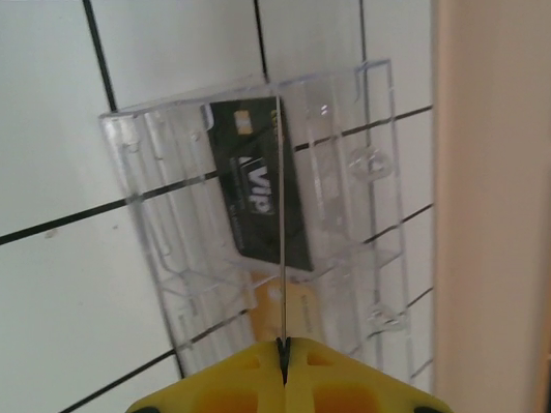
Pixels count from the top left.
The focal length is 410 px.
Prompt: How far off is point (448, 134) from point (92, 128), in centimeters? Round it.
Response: 34 centimeters.

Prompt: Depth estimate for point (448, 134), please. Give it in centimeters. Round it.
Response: 41 centimeters.

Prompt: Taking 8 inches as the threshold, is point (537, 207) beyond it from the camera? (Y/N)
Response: Y.

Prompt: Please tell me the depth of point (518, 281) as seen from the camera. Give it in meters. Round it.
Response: 0.42 meters.

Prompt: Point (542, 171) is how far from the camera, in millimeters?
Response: 370 millimeters.

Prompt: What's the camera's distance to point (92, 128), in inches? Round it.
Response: 8 inches.

